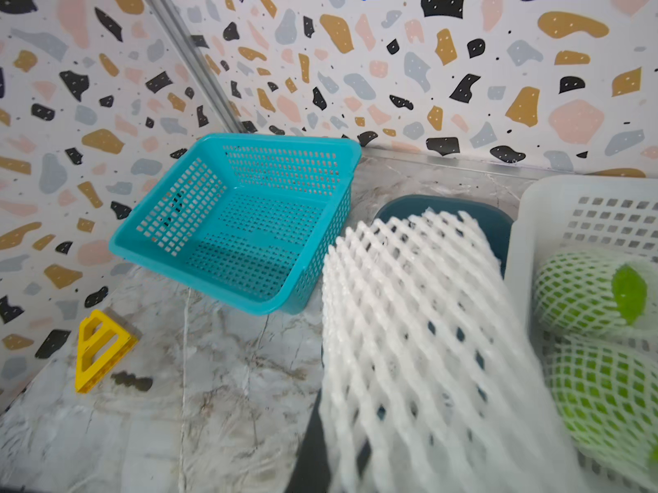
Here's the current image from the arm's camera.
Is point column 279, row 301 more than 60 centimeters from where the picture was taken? no
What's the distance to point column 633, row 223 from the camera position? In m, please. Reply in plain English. Relative to the camera, point column 633, row 223 sits at a depth of 0.251 meters.
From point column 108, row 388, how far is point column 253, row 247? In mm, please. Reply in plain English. distance from point column 108, row 388 to point column 253, row 247 is roughly 288 millimeters
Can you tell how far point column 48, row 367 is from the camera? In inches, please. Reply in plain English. Point column 48, row 367 is at a depth of 19.1 inches.
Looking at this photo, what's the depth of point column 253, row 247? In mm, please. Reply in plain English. Relative to the camera, point column 253, row 247 sits at a depth of 486 millimeters.
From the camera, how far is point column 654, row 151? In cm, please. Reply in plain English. Point column 654, row 151 has a depth from the camera of 33.1 centimeters.
